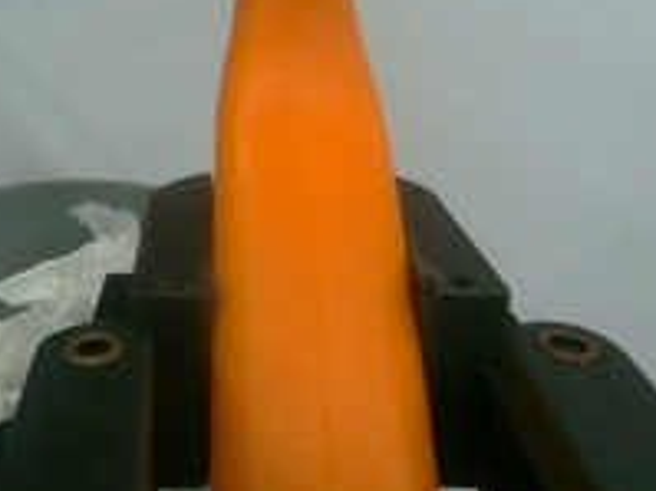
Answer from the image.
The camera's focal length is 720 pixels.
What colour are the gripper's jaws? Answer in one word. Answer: Black
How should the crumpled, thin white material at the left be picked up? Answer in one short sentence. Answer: Pinch it gently, since it looks thin and could tear.
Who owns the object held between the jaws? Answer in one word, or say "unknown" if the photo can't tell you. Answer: Unknown
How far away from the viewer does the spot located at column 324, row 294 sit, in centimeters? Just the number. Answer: 8.3
